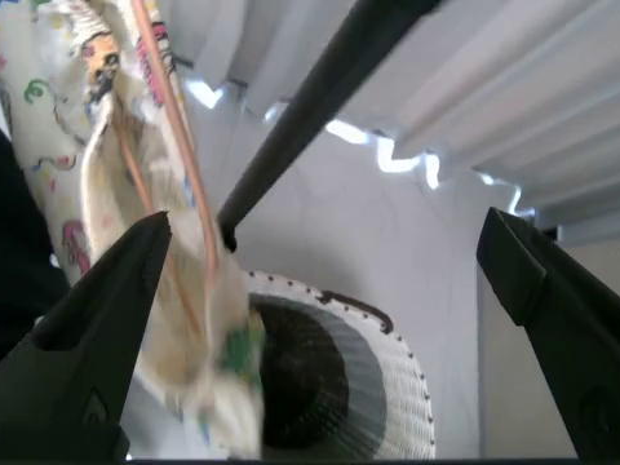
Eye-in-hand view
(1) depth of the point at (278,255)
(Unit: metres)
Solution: I'd say 1.201 m.
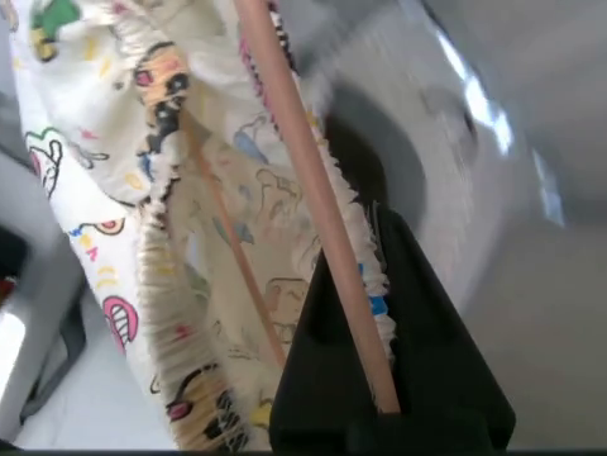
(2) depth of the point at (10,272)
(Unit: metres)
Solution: I'd say 0.713 m.
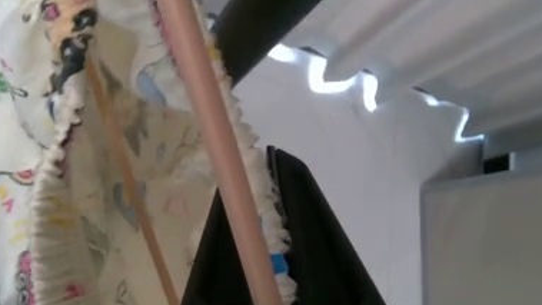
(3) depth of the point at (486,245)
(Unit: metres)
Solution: I'd say 1.267 m.
